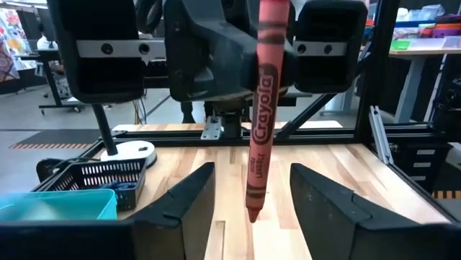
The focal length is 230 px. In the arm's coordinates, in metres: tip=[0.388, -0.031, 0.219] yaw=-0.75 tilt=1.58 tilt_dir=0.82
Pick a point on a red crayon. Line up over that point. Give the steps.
Red crayon: pixel (261, 108)
Where the gripper would land: (254, 173)
Offset right in the picture ≈ -0.001 m
Offset up in the picture ≈ -0.020 m (as if seen from straight overhead; perspective puts the point's pixel above the landing spot)
Picture right, in the arm's axes = (cos(yaw), sin(yaw)) = (cos(-0.75), sin(-0.75)) = (0.732, -0.682)
Picture up, in the arm's axes = (-sin(yaw), cos(yaw)) = (0.682, 0.732)
Move = offset right · picture right + offset up · picture up = -0.001 · (0.732, -0.682) + (-0.020) · (0.682, 0.732) = (-0.014, -0.014) m
Target = tip + move = (0.388, -0.031) + (-0.014, -0.014) = (0.374, -0.045) m
Length of the move = √((-0.014)² + (-0.014)²) = 0.01980 m
Lined up already (within 0.02 m)? 0.01980 < 0.02, so yes
